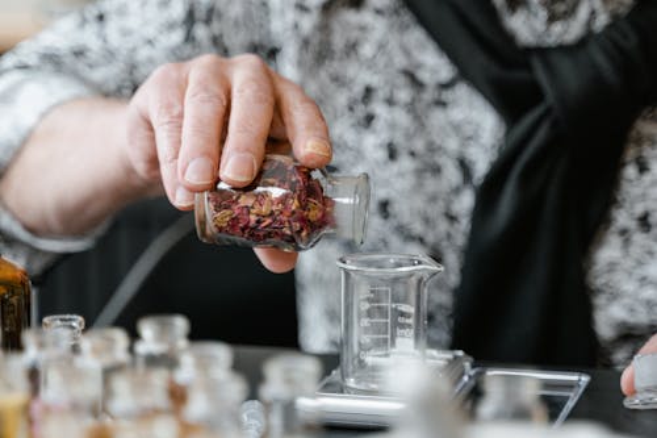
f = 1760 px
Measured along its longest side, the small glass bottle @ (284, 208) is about 76 mm.
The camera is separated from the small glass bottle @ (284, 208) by 761 mm.
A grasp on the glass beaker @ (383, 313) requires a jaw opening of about 39 mm.
